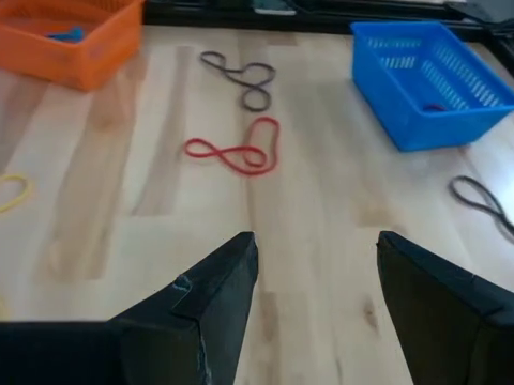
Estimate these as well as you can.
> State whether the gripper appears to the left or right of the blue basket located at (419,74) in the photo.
left
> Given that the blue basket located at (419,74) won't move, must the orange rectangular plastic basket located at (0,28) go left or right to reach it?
right
